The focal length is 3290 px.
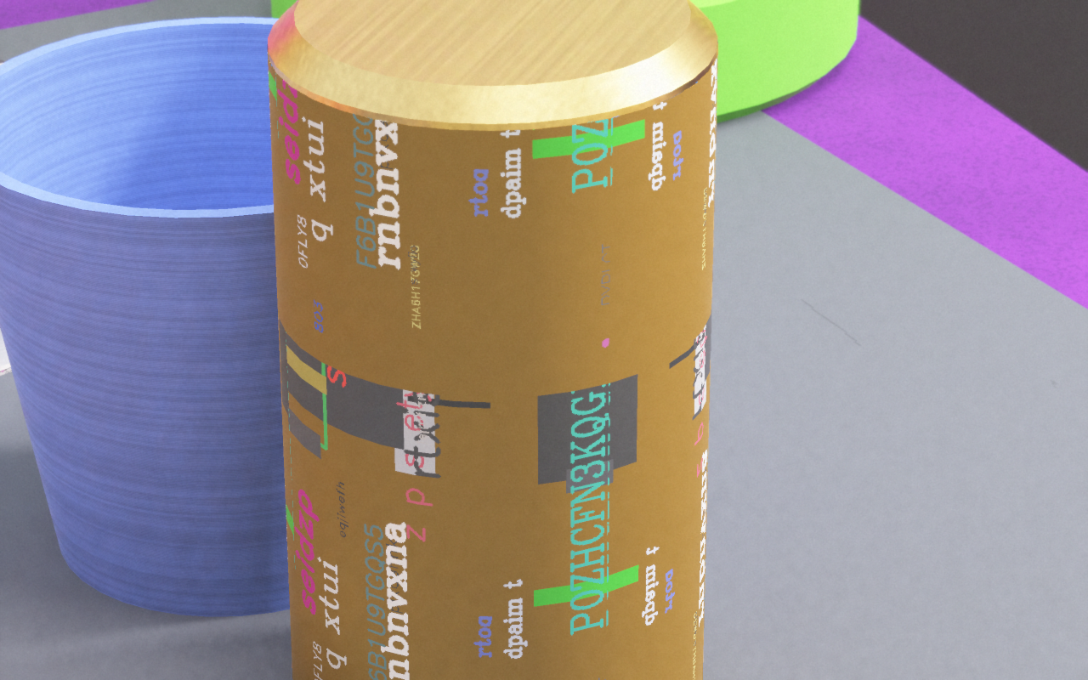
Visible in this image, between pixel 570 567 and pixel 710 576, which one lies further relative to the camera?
pixel 710 576

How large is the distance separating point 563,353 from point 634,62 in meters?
0.043

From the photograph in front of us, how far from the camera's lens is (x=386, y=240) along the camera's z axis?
465mm

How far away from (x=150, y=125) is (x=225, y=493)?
0.081m

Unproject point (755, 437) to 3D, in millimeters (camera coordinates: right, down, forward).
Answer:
(40, 18, 622)

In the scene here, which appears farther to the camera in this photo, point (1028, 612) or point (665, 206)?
point (1028, 612)

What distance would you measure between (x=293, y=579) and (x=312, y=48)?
9.0cm

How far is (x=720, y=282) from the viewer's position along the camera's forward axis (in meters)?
0.684

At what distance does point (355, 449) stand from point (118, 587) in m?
0.099

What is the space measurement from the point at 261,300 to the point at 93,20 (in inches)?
12.22

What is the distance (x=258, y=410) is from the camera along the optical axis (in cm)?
53.9

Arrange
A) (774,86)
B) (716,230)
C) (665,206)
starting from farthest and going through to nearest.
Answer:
(774,86) > (716,230) > (665,206)

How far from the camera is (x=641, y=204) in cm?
46.7

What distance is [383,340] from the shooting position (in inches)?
18.58

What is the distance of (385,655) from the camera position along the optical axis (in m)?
0.496

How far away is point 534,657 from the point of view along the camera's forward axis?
49.2cm

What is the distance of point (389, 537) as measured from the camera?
486mm

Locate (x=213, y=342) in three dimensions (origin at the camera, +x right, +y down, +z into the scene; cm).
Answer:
(-5.3, 0.0, 53.0)

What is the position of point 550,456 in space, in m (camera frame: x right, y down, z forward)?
(0.001, 0.017, 0.477)

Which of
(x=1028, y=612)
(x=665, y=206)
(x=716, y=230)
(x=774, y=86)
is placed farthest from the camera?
(x=774, y=86)

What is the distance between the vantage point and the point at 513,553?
483 millimetres

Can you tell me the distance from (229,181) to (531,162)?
155 millimetres
